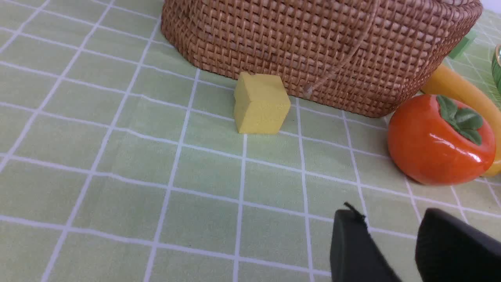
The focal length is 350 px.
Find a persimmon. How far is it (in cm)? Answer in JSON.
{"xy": [440, 134], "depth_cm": 26.8}
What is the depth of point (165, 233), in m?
0.204
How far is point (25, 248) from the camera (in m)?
0.174
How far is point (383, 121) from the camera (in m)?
0.363
